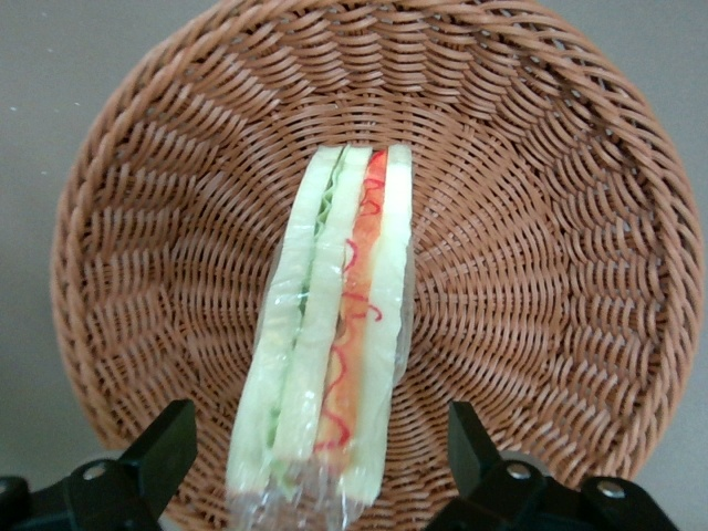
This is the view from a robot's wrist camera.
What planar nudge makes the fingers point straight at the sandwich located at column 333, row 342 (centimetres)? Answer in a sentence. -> Jog 0.4 centimeters right and 3.1 centimeters up.
